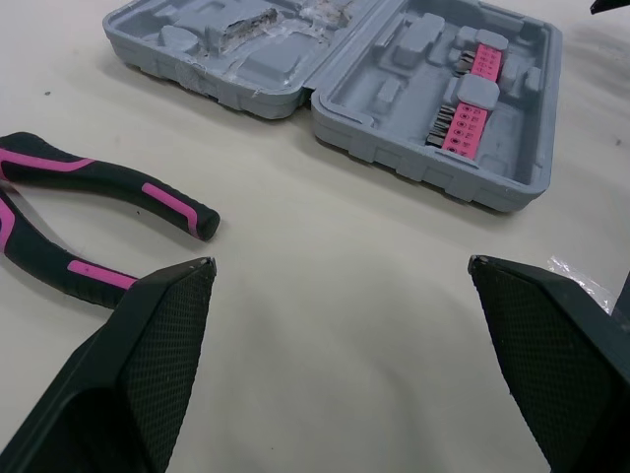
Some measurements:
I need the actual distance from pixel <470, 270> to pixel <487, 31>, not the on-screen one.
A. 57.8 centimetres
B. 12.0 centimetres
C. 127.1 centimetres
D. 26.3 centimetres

D

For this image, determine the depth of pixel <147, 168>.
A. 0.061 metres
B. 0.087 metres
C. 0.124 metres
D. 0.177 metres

D

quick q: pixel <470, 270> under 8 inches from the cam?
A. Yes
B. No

A

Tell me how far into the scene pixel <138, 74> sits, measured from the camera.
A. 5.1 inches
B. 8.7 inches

B

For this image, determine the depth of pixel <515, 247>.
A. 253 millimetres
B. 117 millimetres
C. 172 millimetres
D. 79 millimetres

C

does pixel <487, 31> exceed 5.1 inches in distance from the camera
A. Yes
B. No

A

